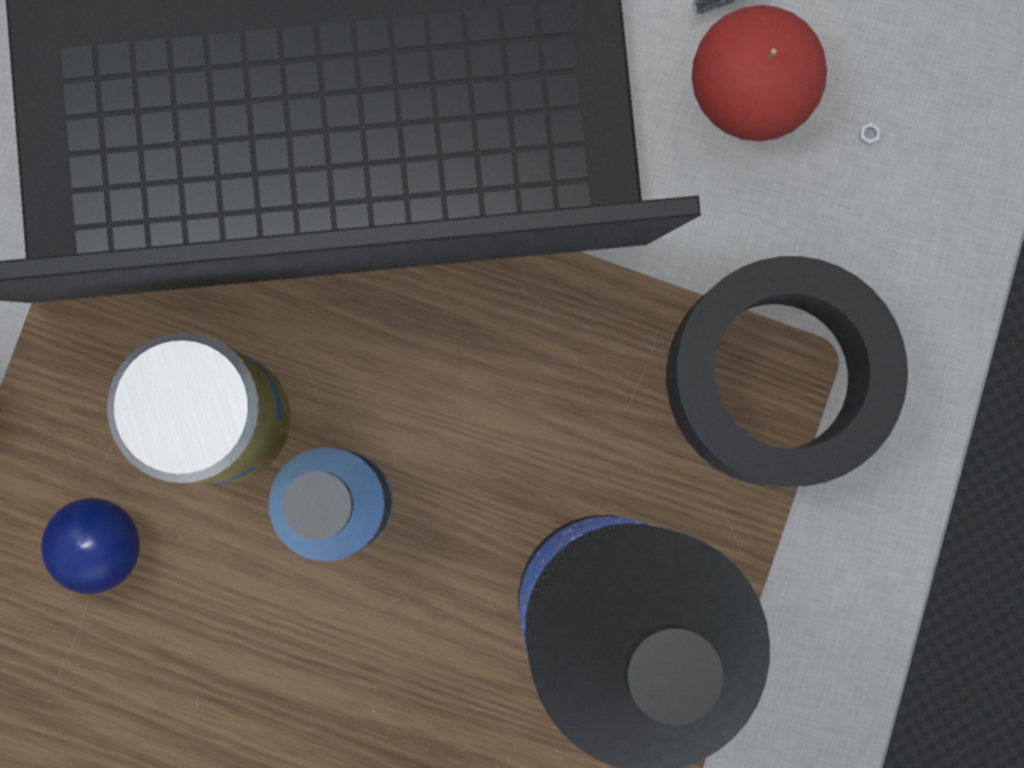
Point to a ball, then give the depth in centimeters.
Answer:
[90, 546], 75.0 centimeters

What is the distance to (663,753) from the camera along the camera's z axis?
0.547 m

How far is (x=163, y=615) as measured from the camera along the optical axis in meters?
0.796

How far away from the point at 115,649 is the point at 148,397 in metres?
0.178

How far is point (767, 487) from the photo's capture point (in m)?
0.804

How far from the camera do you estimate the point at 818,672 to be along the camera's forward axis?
80.1 cm

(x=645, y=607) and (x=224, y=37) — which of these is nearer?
(x=645, y=607)

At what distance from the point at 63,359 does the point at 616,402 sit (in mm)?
286

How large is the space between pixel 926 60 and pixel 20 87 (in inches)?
18.57

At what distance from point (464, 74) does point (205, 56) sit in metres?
0.134

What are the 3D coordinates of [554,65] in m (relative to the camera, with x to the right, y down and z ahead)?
(0.022, -0.164, 0.803)

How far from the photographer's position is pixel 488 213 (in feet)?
2.617

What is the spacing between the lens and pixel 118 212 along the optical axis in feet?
2.608

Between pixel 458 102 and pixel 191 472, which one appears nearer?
pixel 191 472

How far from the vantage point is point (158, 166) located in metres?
0.797

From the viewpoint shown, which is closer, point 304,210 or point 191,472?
point 191,472

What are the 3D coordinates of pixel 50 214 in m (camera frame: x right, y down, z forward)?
(-0.236, -0.087, 0.795)

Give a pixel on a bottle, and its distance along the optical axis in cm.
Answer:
(642, 641), 49.0 cm

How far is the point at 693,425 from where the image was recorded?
757 millimetres
